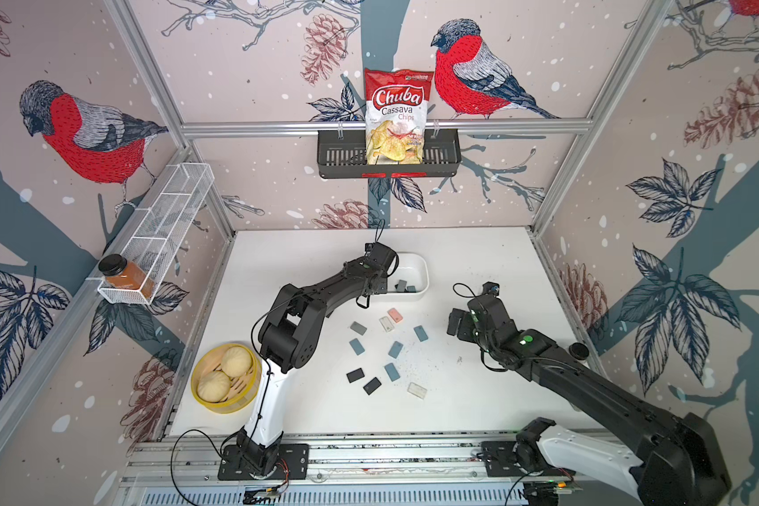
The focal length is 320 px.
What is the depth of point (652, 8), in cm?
73.0
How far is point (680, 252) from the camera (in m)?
0.707
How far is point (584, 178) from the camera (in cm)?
101.5
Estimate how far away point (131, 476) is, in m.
0.740
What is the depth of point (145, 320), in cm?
82.2
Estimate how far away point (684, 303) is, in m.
0.701
